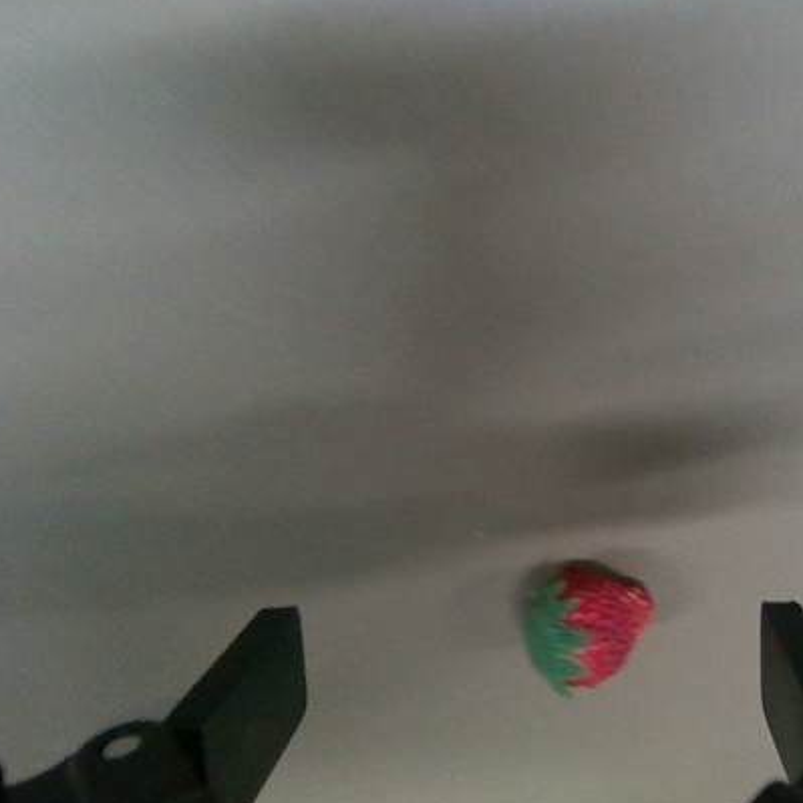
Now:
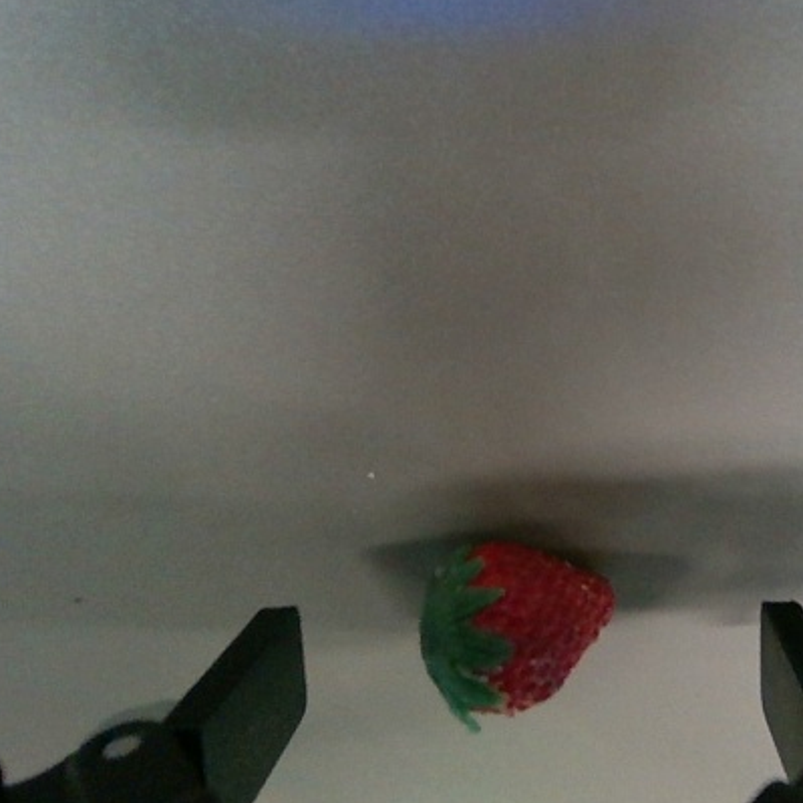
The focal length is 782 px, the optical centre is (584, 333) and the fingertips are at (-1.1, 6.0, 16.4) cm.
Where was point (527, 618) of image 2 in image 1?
[599, 617]
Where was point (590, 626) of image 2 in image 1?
[640, 620]
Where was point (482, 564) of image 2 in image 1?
[564, 585]
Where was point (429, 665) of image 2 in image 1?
[532, 654]
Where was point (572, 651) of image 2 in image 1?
[630, 637]
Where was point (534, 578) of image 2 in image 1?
[601, 591]
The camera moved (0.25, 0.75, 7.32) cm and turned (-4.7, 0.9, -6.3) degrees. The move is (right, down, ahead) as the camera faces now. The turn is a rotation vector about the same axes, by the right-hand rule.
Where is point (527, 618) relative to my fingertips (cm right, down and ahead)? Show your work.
Match in image 1: (599, 617)
Lens distortion: small
With the camera's turn undone = (599, 617) rotated by (4.7, -0.9, 6.3) degrees = (560, 546)
Parallax in y = 546 - 618 = -72 px
Pixels from centre = 546 - 333 = 213 px
Depth = (focal length * move down - pixels from centre * move ahead) / parallax = (782 * 0.75 - 213 * 7.32) / (-72) = (586.5 - 1559.16) / (-72) = -972.66 / (-72) = 13.5 cm
Right of the camera = (x - centre x) * depth / focal length = (527 - 584) * 13.5 / 782 = -1.0 cm
Down from the camera = (y - centre y) * depth / focal length = (618 - 333) * 13.5 / 782 = 4.9 cm
Offset = (right, down, depth) - fingertips = (-1.0, 4.9, 13.5) - (-1.1, 6.0, 16.4) = (0.1, -1.1, -2.9) cm
Between the fingers? maybe
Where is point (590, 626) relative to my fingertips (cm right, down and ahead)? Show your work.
Match in image 1: (640, 620)
Lens distortion: small
With the camera's turn undone = (640, 620) rotated by (4.7, -0.9, 6.3) degrees = (599, 553)
Parallax in y = 553 - 626 = -73 px
Pixels from centre = 553 - 333 = 220 px
Depth = (focal length * move down - pixels from centre * move ahead) / parallax = (782 * 0.75 - 220 * 7.32) / (-73) = (586.5 - 1610.4) / (-73) = -1023.9 / (-73) = 14.0 cm
Right of the camera = (x - centre x) * depth / focal length = (590 - 584) * 14.0 / 782 = 0.1 cm
Down from the camera = (y - centre y) * depth / focal length = (626 - 333) * 14.0 / 782 = 5.2 cm
Offset = (right, down, depth) - fingertips = (0.1, 5.2, 14.0) - (-1.1, 6.0, 16.4) = (1.2, -0.8, -2.4) cm
Between the fingers? yes
